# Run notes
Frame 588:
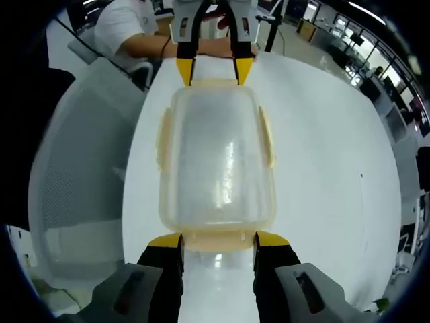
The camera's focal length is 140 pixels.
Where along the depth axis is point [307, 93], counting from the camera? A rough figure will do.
~13in.
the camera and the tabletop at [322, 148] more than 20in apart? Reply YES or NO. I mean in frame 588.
NO.
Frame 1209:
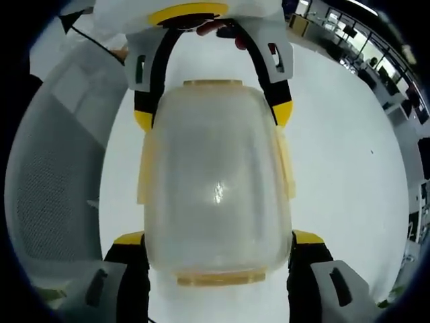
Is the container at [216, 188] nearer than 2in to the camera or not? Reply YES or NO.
NO.
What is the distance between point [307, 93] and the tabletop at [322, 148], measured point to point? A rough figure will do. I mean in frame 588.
~7in.
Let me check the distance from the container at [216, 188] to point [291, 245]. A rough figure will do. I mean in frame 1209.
~3in.
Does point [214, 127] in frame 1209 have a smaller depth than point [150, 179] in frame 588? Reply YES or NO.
YES.
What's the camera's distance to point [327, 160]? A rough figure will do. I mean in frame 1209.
~7in.
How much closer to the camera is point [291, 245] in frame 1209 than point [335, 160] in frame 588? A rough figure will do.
7in.
